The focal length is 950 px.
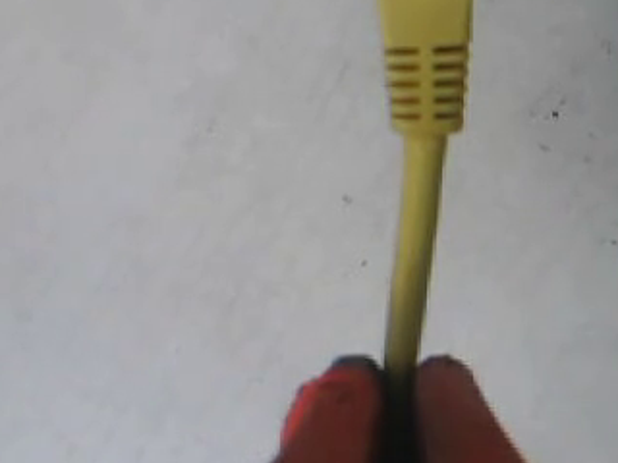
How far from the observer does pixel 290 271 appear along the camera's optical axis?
0.692 ft

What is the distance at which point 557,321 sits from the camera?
196 millimetres

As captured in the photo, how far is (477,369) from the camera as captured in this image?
0.202m

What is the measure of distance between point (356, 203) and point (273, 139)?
2.3 cm

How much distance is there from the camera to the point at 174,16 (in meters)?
0.213

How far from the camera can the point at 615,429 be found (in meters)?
0.195

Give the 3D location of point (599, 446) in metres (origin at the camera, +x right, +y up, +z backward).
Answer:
(0.060, -0.045, -0.196)

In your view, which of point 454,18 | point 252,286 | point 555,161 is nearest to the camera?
point 454,18

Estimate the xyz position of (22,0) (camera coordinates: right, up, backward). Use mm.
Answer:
(-65, 53, -223)

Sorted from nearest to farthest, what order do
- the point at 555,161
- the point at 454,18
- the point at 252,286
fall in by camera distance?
the point at 454,18, the point at 555,161, the point at 252,286

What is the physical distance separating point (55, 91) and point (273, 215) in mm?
59

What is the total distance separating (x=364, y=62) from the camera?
0.663 ft

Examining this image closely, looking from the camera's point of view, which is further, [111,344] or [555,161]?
[111,344]

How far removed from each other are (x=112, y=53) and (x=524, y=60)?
0.303 ft

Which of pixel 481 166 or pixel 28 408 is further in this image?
pixel 28 408

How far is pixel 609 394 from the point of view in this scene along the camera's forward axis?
194mm

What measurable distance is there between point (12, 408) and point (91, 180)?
5.7cm

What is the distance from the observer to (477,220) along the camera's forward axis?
198 mm

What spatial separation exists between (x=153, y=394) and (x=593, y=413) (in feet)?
0.320

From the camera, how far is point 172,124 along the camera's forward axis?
0.216 metres

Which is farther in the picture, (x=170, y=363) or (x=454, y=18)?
(x=170, y=363)

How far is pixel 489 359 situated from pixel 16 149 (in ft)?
0.387

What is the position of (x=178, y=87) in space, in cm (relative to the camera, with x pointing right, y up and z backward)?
(-2.9, 3.2, -21.4)
